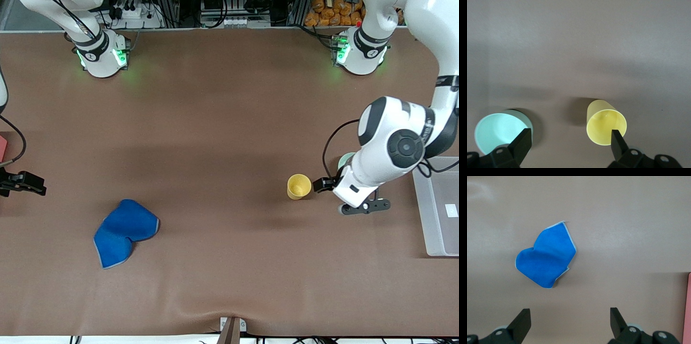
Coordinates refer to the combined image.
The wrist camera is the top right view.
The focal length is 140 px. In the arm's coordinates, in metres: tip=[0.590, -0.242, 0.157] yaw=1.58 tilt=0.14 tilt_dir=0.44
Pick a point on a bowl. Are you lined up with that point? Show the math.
Bowl: at (496, 130)
Going straight down, the gripper lands at: (571, 97)
Error right in the picture ≈ -0.187 m
Error up in the picture ≈ -0.079 m
Picture right, in the arm's axes = (cos(yaw), sin(yaw)) = (cos(1.58), sin(1.58)) = (-0.009, 1.000)
Picture up, in the arm's axes = (-sin(yaw), cos(yaw)) = (-1.000, -0.009)
Move = error right * picture right + error up * picture up = -0.187 * (-0.009, 1.000) + (-0.079) * (-1.000, -0.009) = (0.081, -0.186) m
Goal = tip + move = (0.590, -0.242) + (0.081, -0.186) = (0.671, -0.428) m
Distance to move = sqrt(0.081^2 + (-0.186)^2) = 0.203 m
Lined up (within 0.02 m)? 0.203 >= 0.02, so no
